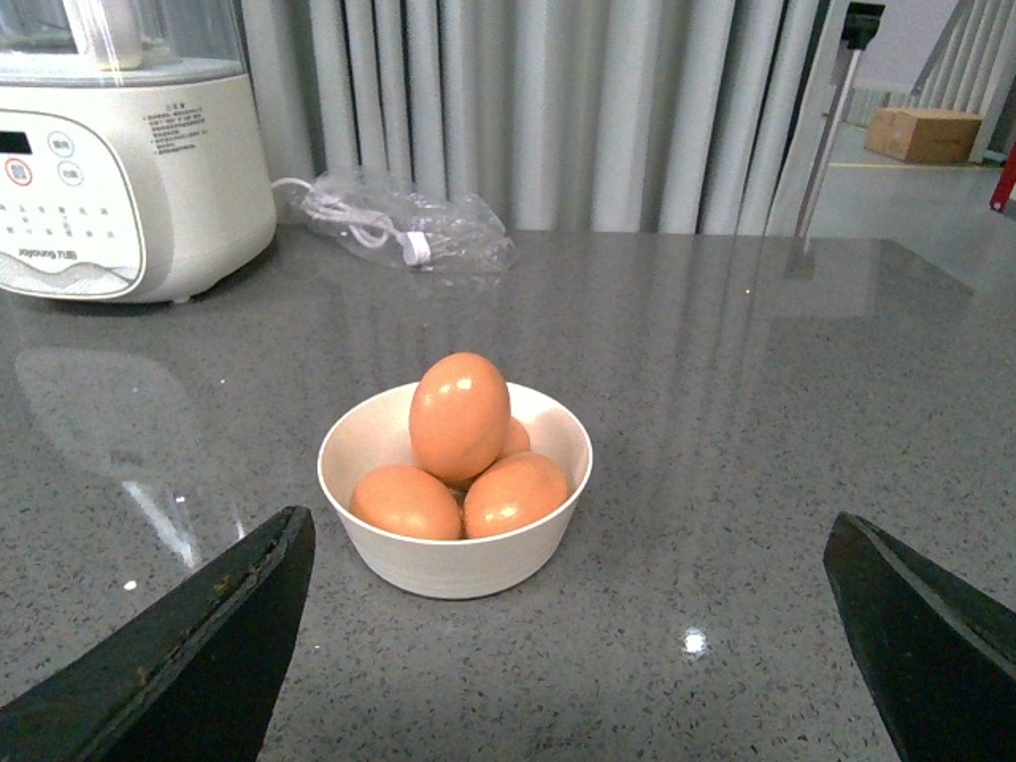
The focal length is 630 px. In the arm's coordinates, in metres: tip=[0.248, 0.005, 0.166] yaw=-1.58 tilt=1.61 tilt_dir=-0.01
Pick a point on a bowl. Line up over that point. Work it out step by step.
Bowl: at (453, 559)
Spot straight below the gripper: below the picture
Error right in the picture ≈ -0.032 m
Error up in the picture ≈ 0.102 m
Picture right, in the arm's axes = (cos(yaw), sin(yaw)) = (cos(-1.58), sin(-1.58)) = (-0.009, -1.000)
Picture up, in the arm's axes = (-sin(yaw), cos(yaw)) = (1.000, -0.009)
Move = error right * picture right + error up * picture up = -0.032 * (-0.009, -1.000) + 0.102 * (1.000, -0.009) = (0.102, 0.031) m
Goal = tip + move = (0.248, 0.005) + (0.102, 0.031) = (0.350, 0.036) m
Distance to move = sqrt(0.102^2 + 0.031^2) = 0.107 m
Lined up before moving (within 0.02 m)? 0.107 >= 0.02, so no
